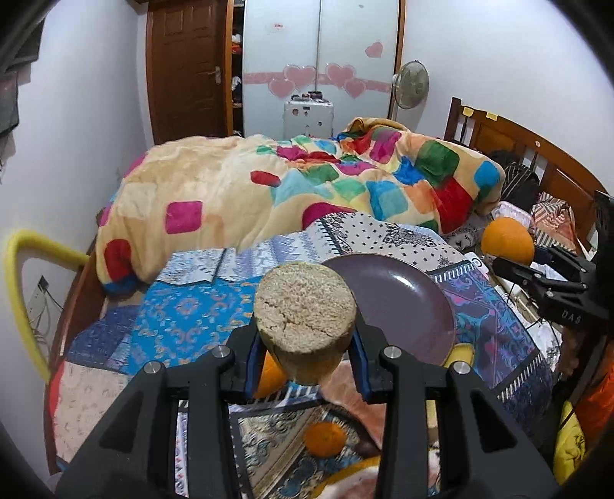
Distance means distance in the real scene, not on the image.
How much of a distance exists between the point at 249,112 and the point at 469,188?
174.0 centimetres

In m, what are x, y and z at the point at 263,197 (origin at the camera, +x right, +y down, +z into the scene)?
(-0.101, -0.114, 0.526)

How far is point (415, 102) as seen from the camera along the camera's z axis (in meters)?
1.444

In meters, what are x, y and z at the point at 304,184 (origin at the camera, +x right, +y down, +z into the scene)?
(-0.008, -0.147, 0.536)

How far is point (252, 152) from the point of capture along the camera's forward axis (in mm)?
746

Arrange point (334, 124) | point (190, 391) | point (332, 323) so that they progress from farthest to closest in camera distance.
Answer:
point (334, 124)
point (332, 323)
point (190, 391)

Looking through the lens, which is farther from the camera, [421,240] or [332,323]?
[421,240]

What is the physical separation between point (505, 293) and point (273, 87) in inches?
78.46

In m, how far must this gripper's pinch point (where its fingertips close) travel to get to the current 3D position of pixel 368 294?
0.174

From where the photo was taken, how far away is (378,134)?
86.8 cm

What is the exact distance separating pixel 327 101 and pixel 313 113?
18.1 centimetres

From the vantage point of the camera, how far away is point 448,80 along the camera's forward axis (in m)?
1.187

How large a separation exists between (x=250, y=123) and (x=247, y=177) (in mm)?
1474

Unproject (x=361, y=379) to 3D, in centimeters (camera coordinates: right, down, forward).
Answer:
(1.8, 4.4, 6.9)

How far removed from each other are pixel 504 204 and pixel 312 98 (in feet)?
4.801

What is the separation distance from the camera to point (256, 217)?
0.494 m

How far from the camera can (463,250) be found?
65.4cm

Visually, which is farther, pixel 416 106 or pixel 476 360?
pixel 416 106

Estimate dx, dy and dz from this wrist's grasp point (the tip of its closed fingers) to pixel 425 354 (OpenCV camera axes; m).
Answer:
(0.126, 0.079, 0.081)

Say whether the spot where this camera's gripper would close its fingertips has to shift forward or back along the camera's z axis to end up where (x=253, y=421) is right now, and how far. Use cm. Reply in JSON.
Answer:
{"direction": "forward", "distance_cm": 3.7}

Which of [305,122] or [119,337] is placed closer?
[119,337]

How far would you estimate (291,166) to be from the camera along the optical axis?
0.727 metres

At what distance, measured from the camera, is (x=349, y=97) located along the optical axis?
175.3 cm

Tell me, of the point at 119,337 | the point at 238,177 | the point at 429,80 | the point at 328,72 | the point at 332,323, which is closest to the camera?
the point at 332,323

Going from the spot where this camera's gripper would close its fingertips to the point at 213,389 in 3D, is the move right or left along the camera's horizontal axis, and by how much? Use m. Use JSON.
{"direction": "left", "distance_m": 0.027}

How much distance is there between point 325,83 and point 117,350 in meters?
2.130

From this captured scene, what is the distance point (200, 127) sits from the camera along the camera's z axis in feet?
6.747
